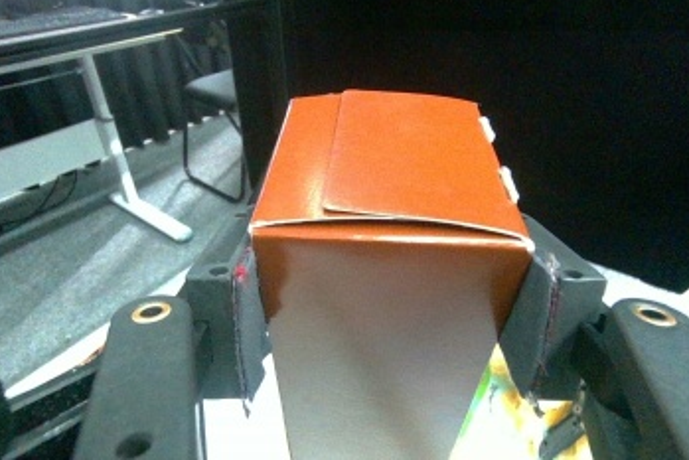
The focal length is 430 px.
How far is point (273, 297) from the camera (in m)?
0.090
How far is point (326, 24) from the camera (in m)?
1.306
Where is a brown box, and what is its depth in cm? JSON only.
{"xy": [395, 247], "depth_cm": 8.0}
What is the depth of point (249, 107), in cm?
146.3
